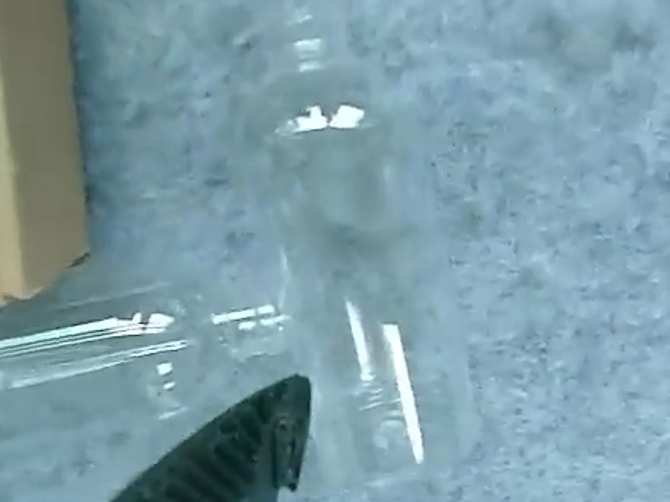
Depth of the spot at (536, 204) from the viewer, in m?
0.176 m
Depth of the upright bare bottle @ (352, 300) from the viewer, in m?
0.187 m
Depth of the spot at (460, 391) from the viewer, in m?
0.192 m
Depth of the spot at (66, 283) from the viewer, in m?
0.191 m
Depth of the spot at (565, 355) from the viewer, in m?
0.187 m
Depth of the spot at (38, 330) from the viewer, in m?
0.196 m
